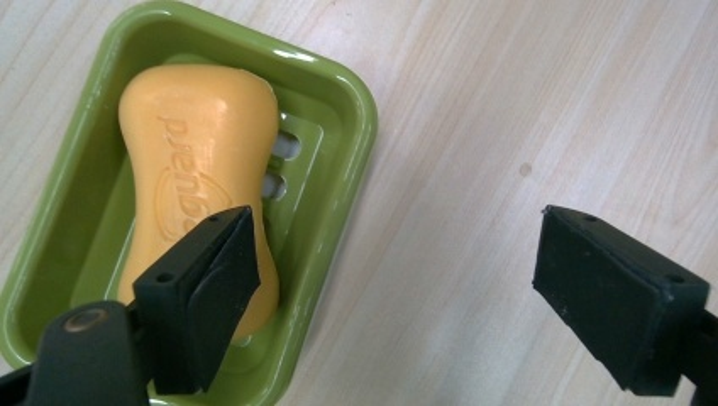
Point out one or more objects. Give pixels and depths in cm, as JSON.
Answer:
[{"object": "green soap dish", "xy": [339, 93], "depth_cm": 12.8}]

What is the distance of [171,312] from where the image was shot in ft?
0.20

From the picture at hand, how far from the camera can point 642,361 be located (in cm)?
6.5

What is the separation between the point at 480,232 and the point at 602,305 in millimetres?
94

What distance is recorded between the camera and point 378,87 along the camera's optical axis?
0.16m

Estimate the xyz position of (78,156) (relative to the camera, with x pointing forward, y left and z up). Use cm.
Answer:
(11.5, 8.8, 1.5)

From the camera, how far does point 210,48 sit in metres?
0.13

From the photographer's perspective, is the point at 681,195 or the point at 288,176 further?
the point at 681,195

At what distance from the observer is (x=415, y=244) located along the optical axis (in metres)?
0.16

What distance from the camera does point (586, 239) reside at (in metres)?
0.08

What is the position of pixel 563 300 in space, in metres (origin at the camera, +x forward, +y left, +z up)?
(0.086, -0.048, -0.023)

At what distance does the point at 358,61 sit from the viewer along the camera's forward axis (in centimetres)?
16.1

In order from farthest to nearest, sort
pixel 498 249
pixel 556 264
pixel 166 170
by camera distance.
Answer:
pixel 498 249 → pixel 166 170 → pixel 556 264

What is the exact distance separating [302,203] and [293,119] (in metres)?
0.03

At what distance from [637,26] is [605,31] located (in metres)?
0.02

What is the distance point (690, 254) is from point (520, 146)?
103 mm

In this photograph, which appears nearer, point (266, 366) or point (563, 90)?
point (266, 366)

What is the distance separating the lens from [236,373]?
0.14 m
